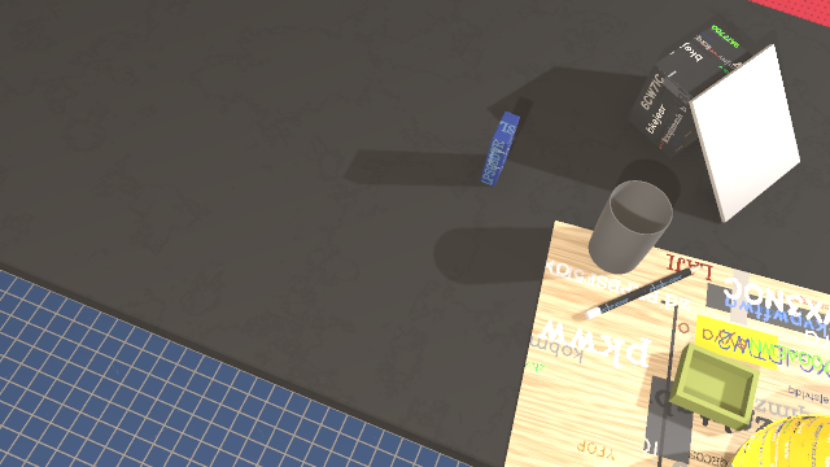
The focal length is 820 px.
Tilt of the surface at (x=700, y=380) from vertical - 90°
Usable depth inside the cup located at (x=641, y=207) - 8 cm
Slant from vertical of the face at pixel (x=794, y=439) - 38°
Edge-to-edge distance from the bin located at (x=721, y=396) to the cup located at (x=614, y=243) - 10 cm
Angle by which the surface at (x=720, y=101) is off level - 46°
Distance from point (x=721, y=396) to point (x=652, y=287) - 13 cm
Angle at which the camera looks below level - 59°
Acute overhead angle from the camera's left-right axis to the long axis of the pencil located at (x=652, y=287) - 26°
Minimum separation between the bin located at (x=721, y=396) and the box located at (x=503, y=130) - 26 cm
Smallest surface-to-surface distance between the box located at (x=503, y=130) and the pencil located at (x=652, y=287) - 17 cm
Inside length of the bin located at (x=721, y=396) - 6 cm
